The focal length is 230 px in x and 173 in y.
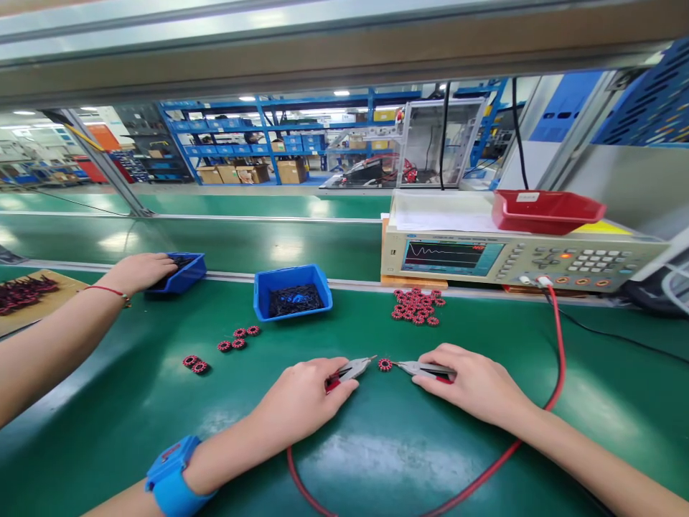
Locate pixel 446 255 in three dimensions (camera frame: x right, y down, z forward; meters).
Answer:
(0.185, -0.006, 0.412)

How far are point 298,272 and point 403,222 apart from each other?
0.238 meters

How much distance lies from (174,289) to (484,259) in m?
0.584

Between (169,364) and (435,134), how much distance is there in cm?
188.8

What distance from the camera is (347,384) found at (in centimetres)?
25.2

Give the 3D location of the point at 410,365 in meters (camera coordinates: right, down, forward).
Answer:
(0.087, 0.186, 0.292)

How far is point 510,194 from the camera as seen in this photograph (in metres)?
0.429

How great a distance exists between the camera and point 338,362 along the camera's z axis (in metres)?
0.263

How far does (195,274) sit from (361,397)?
458mm

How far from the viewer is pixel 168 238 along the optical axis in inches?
42.15

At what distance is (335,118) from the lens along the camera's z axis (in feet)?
18.935

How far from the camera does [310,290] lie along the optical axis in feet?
1.485

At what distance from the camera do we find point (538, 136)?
2.575 ft

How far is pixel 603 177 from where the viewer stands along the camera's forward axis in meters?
0.538

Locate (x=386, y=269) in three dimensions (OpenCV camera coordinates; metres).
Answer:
(0.084, 0.031, 0.453)

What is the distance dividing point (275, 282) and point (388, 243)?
234mm

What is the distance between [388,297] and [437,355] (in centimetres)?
17.5

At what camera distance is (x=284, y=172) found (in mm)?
4293
